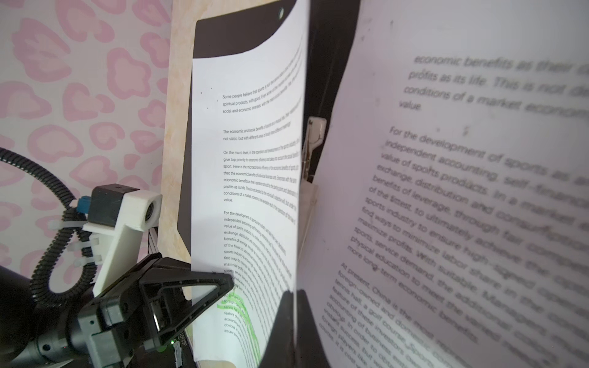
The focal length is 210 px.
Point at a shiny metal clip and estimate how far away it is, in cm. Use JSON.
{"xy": [313, 146], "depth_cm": 12.6}
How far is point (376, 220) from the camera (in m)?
0.10
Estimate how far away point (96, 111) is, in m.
0.42
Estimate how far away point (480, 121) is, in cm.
7.5
